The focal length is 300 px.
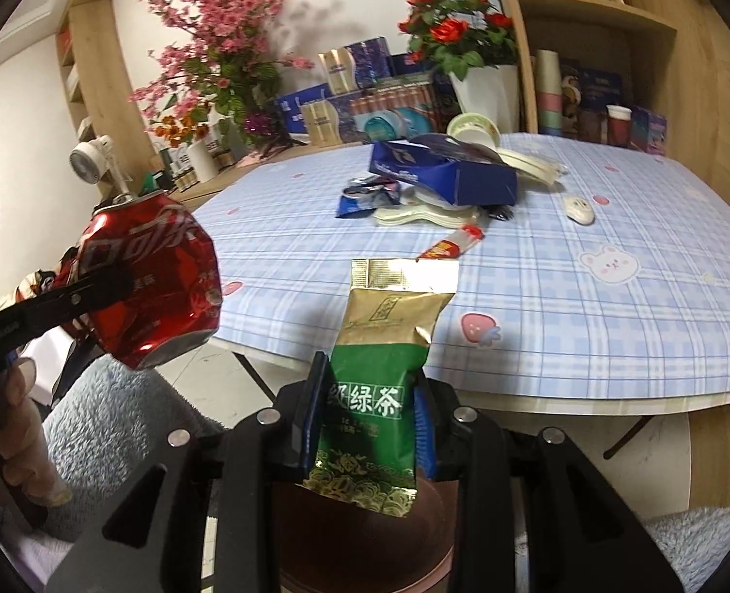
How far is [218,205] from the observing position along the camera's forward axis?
608 mm

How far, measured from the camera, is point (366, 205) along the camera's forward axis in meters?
0.34

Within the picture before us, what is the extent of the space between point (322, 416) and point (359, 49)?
3.146 ft

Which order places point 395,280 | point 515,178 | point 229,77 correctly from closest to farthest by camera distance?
point 395,280, point 515,178, point 229,77

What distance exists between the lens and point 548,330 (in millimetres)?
176

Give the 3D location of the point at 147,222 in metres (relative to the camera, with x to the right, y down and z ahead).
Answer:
(-0.121, -0.040, 0.130)

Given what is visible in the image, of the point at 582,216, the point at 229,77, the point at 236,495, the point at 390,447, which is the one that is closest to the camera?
the point at 236,495

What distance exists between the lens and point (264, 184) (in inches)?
24.27

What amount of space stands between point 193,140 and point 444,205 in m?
1.27

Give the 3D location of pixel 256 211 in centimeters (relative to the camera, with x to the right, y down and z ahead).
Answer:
(-19.3, -15.0, 49.0)

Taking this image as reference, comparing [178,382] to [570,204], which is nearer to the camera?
[570,204]

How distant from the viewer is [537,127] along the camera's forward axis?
0.49 m

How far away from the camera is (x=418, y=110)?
588 mm

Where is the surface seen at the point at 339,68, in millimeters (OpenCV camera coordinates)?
(-79, -705, 727)

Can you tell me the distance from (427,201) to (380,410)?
0.785 feet

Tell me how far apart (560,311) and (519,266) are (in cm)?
5.9

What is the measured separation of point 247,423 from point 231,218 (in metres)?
0.51

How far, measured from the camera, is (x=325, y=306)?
251 millimetres

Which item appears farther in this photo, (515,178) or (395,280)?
(515,178)

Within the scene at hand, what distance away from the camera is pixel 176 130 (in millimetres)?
986

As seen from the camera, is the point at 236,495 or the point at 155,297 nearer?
the point at 236,495

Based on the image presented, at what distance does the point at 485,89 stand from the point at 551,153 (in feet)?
0.73

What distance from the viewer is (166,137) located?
977mm
